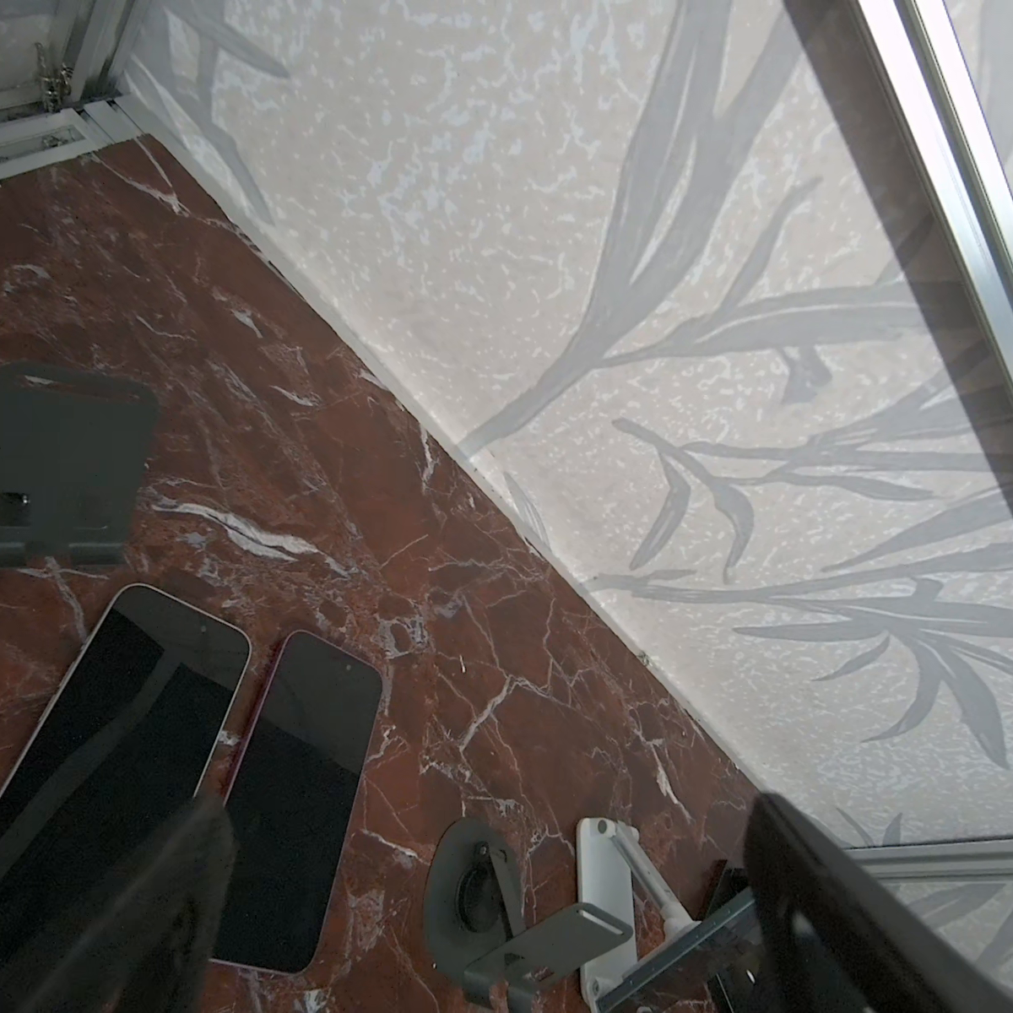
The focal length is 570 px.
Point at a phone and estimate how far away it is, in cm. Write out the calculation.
Pixel: (291, 796)
Edge pixels: (229, 788), (349, 818)
Apparent size = √((349 − 229)² + (818 − 788)²) = 124 px
Actual size ≈ 6.8 cm
Depth = focal length × actual size ÷ apparent size = 570 × 6.8 ÷ 124 = 31.3 cm
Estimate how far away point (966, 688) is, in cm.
59.9
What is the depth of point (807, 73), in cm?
33.4
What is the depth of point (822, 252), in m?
0.388
